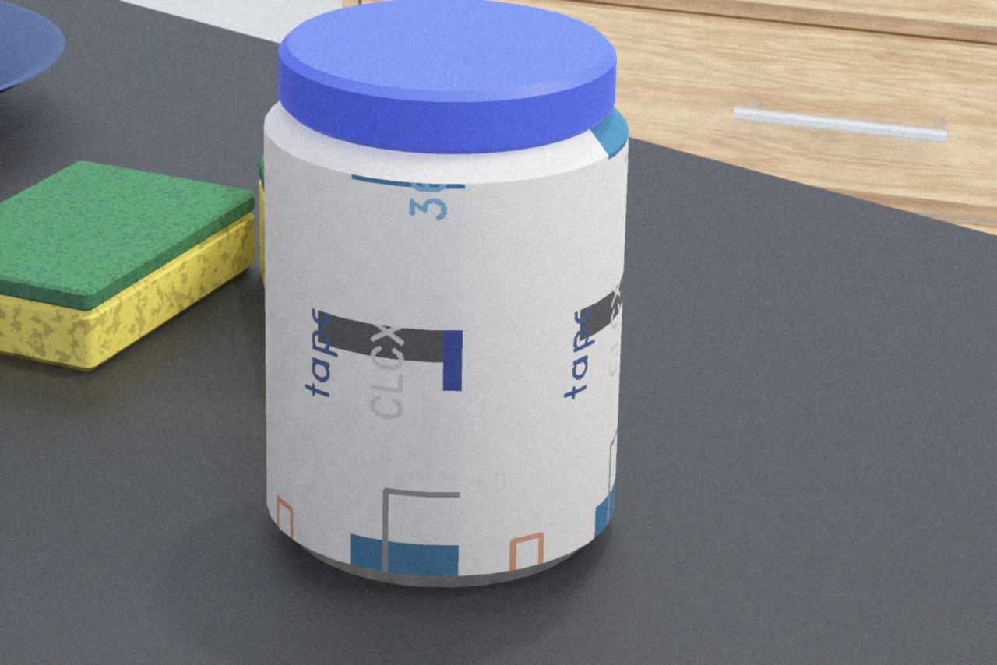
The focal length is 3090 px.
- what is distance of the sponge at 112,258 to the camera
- About 864 mm
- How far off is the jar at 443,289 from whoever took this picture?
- About 698 mm
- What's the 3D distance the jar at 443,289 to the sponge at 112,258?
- About 191 mm
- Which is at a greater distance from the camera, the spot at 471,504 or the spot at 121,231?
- The spot at 121,231
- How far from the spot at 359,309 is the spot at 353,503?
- About 49 mm
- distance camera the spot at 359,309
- About 705 mm
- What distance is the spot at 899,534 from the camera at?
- About 765 mm
